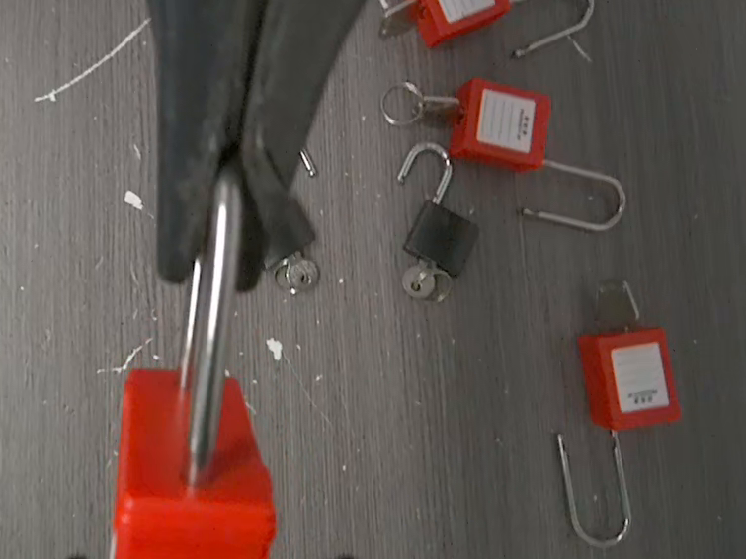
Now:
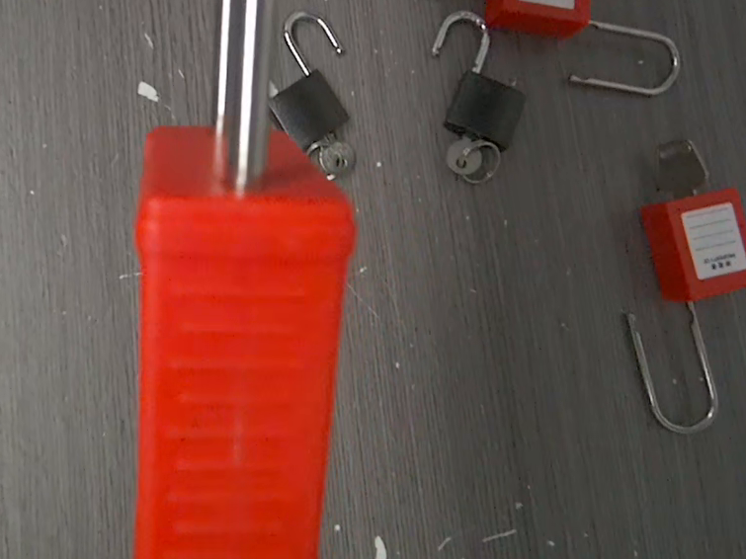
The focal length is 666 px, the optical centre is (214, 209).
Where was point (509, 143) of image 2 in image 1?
[461, 271]
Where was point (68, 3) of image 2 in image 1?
[65, 112]
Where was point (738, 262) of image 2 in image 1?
[659, 398]
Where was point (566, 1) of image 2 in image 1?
[523, 144]
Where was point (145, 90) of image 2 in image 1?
[131, 198]
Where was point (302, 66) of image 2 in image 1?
hidden
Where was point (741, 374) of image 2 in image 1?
[656, 494]
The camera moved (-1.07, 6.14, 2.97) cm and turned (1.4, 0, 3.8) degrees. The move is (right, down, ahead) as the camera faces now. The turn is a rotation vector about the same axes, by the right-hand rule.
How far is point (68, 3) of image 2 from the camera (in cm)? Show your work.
Same point in image 1: (65, 112)
Lens distortion: small, but non-square pixels can throw off triangulation
Estimated depth ≈ 33.3 cm
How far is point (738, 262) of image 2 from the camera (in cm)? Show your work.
Same point in image 1: (659, 398)
Lens distortion: small, but non-square pixels can throw off triangulation
Estimated depth ≈ 31.6 cm
